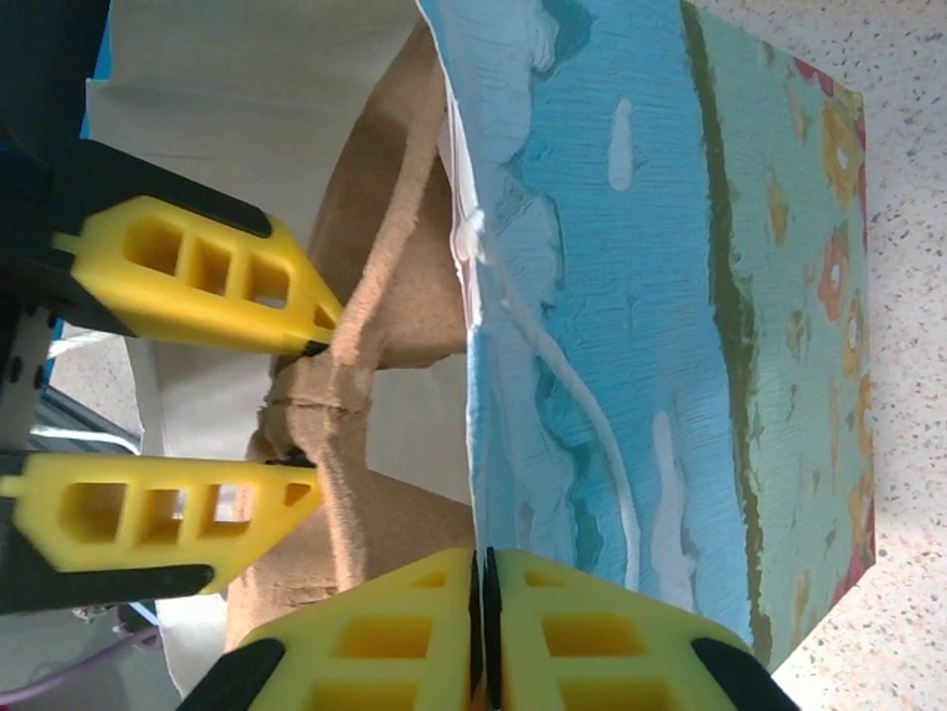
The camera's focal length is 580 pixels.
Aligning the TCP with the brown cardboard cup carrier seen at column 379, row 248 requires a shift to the left.
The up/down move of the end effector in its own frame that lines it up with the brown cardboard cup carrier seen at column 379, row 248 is 1.7 in up.
